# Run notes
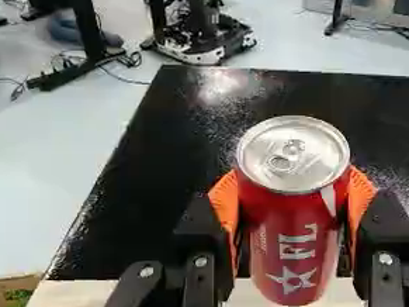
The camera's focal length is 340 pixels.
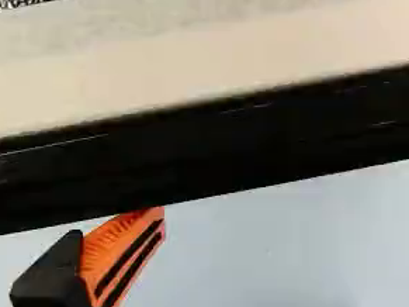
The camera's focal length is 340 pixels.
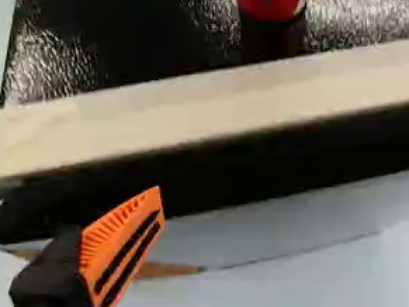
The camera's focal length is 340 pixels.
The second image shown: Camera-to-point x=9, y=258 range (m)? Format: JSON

{"estimate_m": 1.08}

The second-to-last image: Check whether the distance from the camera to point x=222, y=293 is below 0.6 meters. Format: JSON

{"estimate": false}

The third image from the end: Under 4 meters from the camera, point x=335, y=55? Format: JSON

{"estimate": true}

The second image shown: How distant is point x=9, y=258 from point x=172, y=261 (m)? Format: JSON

{"estimate_m": 0.44}

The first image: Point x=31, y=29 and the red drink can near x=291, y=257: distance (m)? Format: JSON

{"estimate_m": 3.14}

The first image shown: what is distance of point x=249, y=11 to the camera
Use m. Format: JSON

{"estimate_m": 3.09}

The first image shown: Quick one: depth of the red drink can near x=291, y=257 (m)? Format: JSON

{"estimate_m": 0.18}

